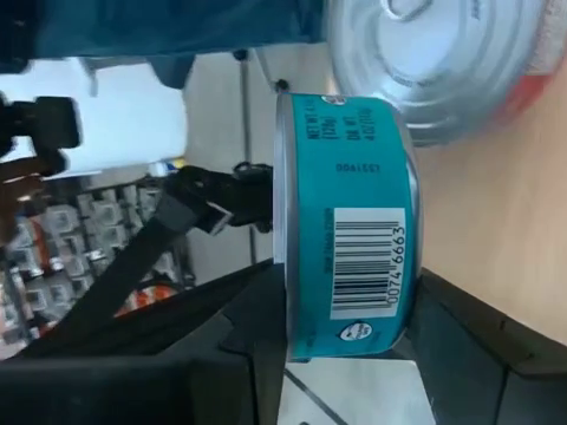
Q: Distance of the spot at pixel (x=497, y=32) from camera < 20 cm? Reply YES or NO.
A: YES
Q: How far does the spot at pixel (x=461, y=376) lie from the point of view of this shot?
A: 7.0 cm
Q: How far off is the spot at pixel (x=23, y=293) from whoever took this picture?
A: 300.7 cm
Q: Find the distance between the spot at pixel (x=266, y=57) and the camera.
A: 181.3 cm
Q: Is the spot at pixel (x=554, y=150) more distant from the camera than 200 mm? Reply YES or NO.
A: NO
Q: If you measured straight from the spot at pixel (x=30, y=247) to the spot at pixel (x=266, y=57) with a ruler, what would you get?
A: 229.4 cm
